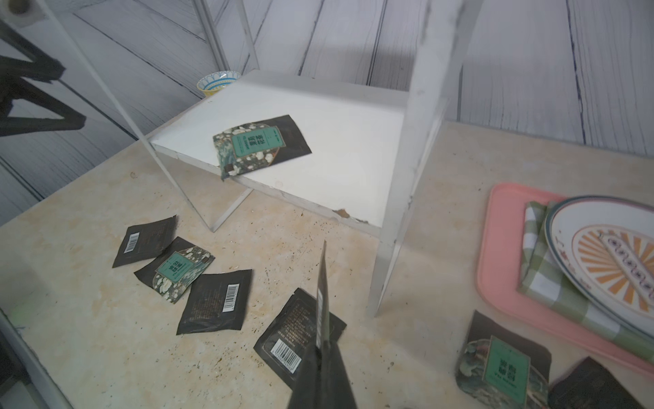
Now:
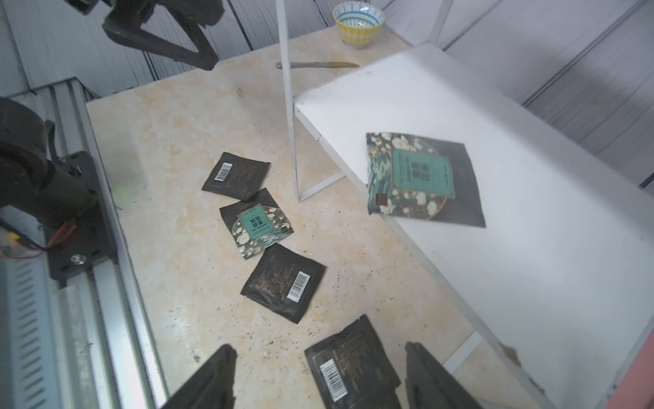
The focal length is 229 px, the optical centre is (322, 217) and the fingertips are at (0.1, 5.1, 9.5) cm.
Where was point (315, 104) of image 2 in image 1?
[169, 135]
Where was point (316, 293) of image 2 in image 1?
[250, 295]
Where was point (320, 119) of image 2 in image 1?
[175, 143]
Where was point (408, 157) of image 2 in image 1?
[245, 136]
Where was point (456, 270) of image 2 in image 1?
[293, 184]
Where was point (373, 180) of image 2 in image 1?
[221, 160]
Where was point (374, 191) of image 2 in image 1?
[223, 166]
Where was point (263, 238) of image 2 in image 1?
[186, 276]
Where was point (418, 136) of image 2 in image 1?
[253, 122]
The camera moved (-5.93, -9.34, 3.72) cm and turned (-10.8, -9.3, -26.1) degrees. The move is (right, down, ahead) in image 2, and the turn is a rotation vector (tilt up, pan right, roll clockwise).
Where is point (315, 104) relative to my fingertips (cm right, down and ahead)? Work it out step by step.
Same point in image 1: (169, 135)
Lens distortion: small
With the camera's turn undone = (169, 135) rotated by (10.8, 9.3, 26.1) degrees = (264, 37)
Parallax in y = 37 - 104 = -67 px
Pixels from centre = 37 - 217 = -180 px
Depth = (focal length * move down - pixels from centre * move ahead) / parallax = (229 * (-9.34) - (-180) * 3.72) / (-67) = (-2138.86 - (-669.6)) / (-67) = -1469.26 / (-67) = 21.9 cm
Right of the camera ~ -0.7 cm
Down from the camera ~ -10.1 cm
Offset = (right, down, depth) - fingertips = (-0.7, -10.1, 21.9) - (0.1, 5.1, 9.5) = (-0.8, -15.2, 12.4) cm
If I closed now, would that point be between the fingertips? no
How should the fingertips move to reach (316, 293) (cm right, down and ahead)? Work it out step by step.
Same point in image 1: (250, 295)
Lens distortion: small
With the camera's turn undone = (250, 295) rotated by (10.8, 9.3, 26.1) degrees = (274, 220)
Parallax in y = 220 - 293 = -73 px
Pixels from centre = 220 - 217 = 3 px
Depth = (focal length * move down - pixels from centre * move ahead) / parallax = (229 * (-9.34) - 3 * 3.72) / (-73) = (-2138.86 - 11.16) / (-73) = -2150.02 / (-73) = 29.5 cm
Right of the camera ~ -0.7 cm
Down from the camera ~ 9.1 cm
Offset = (right, down, depth) - fingertips = (-0.7, 9.1, 29.5) - (0.1, 5.1, 9.5) = (-0.8, 4.0, 20.0) cm
If I closed now, would that point be between the fingertips? no
